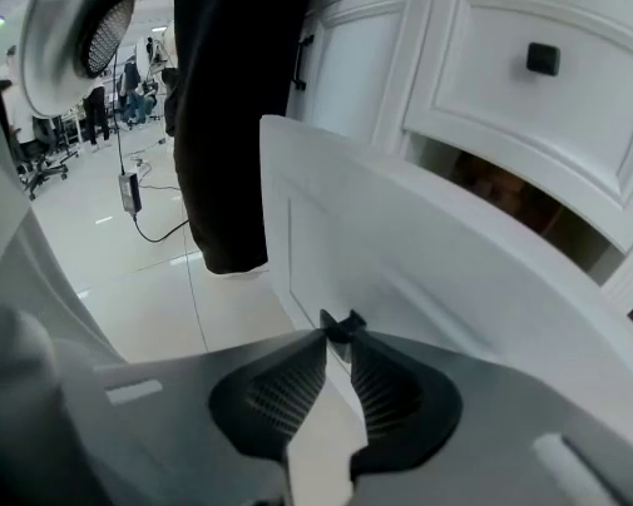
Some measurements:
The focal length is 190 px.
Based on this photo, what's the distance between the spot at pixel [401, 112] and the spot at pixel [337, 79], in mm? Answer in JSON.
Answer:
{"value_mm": 160}
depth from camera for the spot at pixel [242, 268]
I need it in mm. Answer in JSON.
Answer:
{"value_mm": 503}
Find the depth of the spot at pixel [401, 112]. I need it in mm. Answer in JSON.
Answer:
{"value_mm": 190}
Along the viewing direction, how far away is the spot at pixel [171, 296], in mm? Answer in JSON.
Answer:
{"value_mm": 475}
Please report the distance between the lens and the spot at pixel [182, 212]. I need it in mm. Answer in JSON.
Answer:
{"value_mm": 658}
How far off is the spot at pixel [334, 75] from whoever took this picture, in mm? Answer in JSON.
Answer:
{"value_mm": 258}
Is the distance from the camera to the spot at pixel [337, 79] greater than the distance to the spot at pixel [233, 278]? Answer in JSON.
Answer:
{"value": false}
